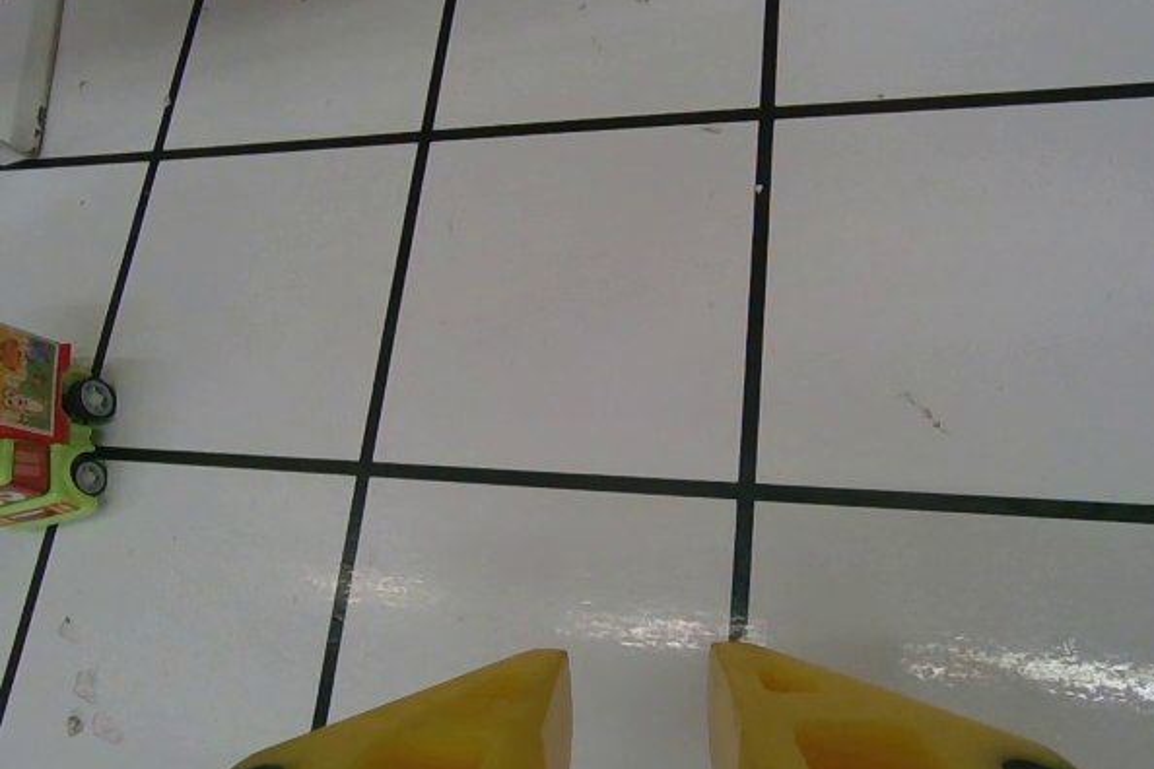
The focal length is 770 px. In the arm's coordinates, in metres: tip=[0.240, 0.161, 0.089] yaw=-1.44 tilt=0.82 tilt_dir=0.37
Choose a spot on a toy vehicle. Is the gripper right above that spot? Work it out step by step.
Toy vehicle: pixel (53, 478)
Where the gripper would land: (728, 674)
Gap right in the image: about -0.177 m
Gap up in the image: about 0.052 m
Image right, in the arm's axes = (cos(yaw), sin(yaw)) = (cos(-1.44), sin(-1.44)) = (0.130, -0.991)
Image up, in the arm's axes = (-sin(yaw), cos(yaw)) = (0.991, 0.130)
Move = gap right * image right + gap up * image up = -0.177 * (0.130, -0.991) + 0.052 * (0.991, 0.130) = (0.029, 0.182) m
Goal = tip + move = (0.240, 0.161) + (0.029, 0.182) = (0.269, 0.343) m
Distance to move = sqrt(0.029^2 + 0.182^2) = 0.184 m
Lined up (within 0.02 m)? 0.184 >= 0.02, so no
